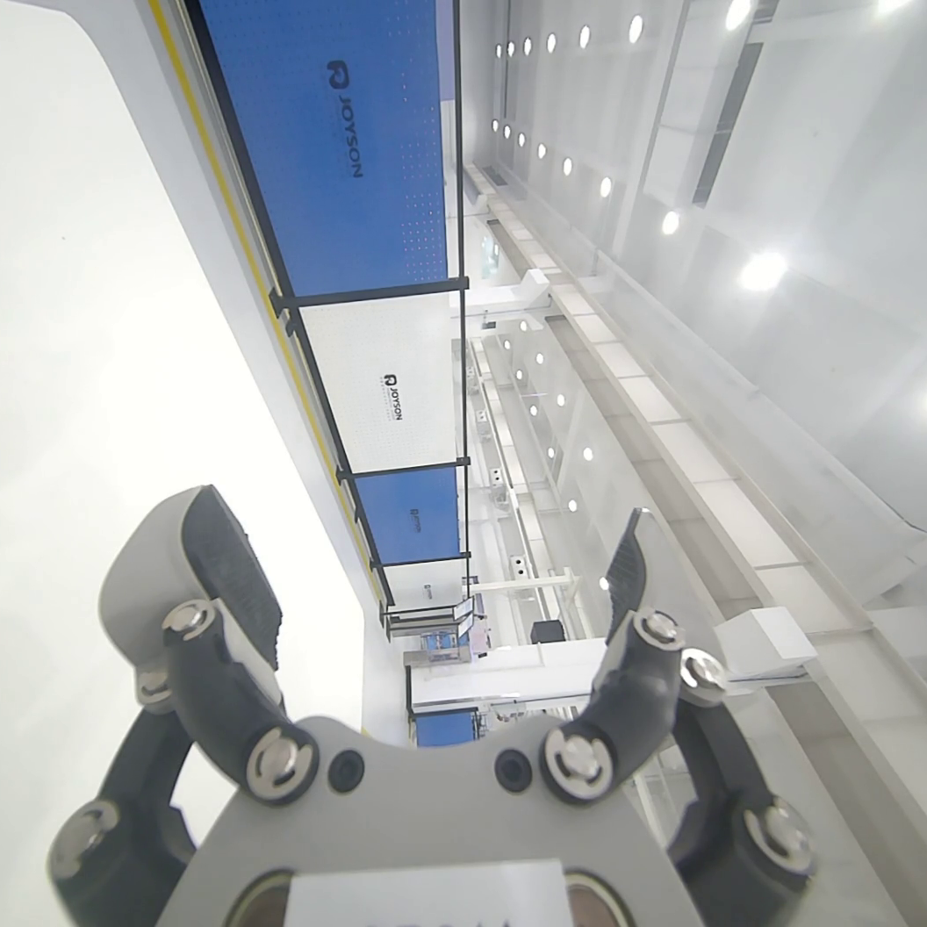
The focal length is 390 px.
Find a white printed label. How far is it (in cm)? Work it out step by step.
Position in the image: (504, 893)
Opposite edges: (290, 893), (565, 893)
Span in pixels = 565 − 290 = 275 px
Real span ≈ 3.4 cm
Depth = focal length × real span ÷ span in pixels = 390 × 3.4 ÷ 275 = 4.8 cm
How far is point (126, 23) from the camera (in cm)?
107.9
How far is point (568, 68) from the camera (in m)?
4.903
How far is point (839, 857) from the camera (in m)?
2.486
